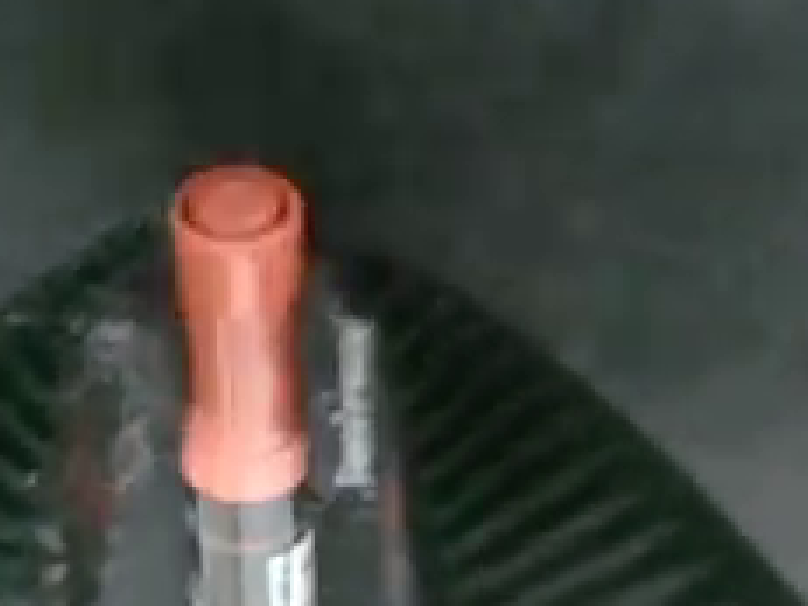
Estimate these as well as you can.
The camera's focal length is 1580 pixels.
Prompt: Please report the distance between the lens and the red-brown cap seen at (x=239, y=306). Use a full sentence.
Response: Seen from the camera, the red-brown cap seen at (x=239, y=306) lies at a depth of 0.120 metres.

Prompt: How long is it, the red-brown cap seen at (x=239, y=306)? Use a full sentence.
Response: End to end, the red-brown cap seen at (x=239, y=306) spans about 0.028 metres.

